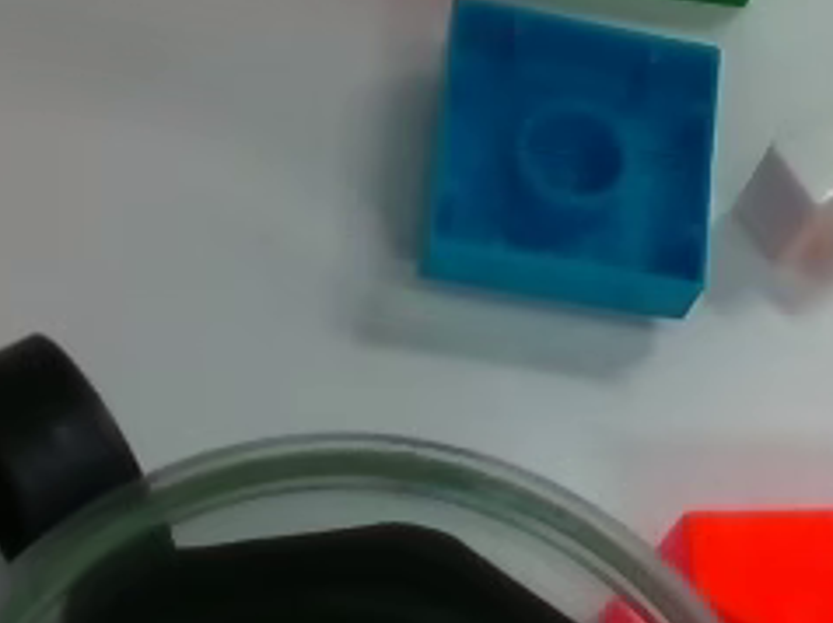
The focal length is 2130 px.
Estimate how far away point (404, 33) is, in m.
0.256
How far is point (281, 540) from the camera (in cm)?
21.0
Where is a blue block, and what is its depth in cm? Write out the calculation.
Location: (579, 127)
Edge pixels: (557, 298), (595, 27)
Span in pixels = √((595 - 557)² + (298 - 27)²) = 274 px
Real span ≈ 3.3 cm
Depth = focal length · real span / span in pixels = 2130 · 3.3 / 274 = 25.7 cm
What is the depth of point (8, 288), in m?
0.234
